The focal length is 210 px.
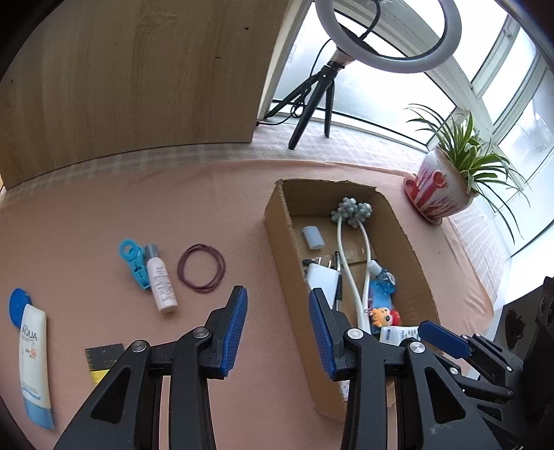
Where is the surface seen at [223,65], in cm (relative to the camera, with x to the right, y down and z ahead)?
(-8.1, -25.0, 23.2)

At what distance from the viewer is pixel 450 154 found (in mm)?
331

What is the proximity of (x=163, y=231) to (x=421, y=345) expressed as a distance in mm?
254

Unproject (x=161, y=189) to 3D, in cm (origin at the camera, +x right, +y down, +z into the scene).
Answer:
(-15.6, -6.2, 25.1)

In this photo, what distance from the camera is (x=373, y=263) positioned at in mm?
251

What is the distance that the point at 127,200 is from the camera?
0.225 m

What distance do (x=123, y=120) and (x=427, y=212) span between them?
629 mm

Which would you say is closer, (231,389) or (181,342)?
(181,342)

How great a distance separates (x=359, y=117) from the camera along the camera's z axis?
56.9cm

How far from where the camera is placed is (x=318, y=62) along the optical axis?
0.343m

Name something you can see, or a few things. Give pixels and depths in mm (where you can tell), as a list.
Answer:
- small bottle (160, 280): 177 mm
- sunscreen tube (35, 360)
- box (277, 242): 230 mm
- ruler (102, 360)

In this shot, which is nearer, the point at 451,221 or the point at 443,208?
the point at 443,208

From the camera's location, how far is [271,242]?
0.829ft

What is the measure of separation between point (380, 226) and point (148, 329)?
0.321m

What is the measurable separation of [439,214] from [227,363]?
1.701ft

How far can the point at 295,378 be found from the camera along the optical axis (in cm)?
18.2

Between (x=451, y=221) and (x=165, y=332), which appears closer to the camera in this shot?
(x=165, y=332)

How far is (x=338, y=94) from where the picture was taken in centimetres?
48.0
